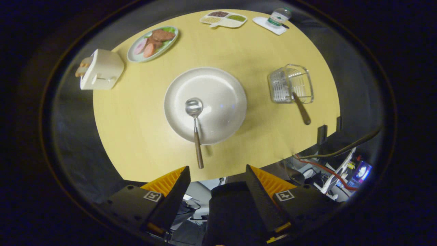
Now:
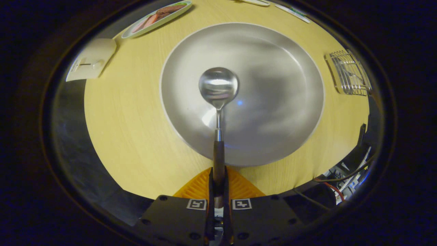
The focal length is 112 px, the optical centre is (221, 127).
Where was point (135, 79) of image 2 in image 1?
[146, 99]
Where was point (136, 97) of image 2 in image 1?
[147, 110]
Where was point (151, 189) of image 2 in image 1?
[150, 171]
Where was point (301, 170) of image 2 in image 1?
[246, 155]
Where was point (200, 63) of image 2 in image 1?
[185, 94]
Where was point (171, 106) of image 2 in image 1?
[169, 117]
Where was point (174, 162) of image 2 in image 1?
[168, 147]
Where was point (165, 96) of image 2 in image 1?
[166, 112]
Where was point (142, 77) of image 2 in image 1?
[150, 98]
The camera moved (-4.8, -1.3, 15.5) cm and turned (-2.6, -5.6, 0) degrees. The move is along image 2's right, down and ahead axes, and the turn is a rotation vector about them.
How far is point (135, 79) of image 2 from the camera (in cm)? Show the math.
Match in image 1: (146, 99)
Lens distortion: too large to triangulate
Depth ≈ 14.1 cm
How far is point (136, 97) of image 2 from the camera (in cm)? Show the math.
Match in image 1: (147, 110)
Lens distortion: too large to triangulate
Depth ≈ 14.9 cm
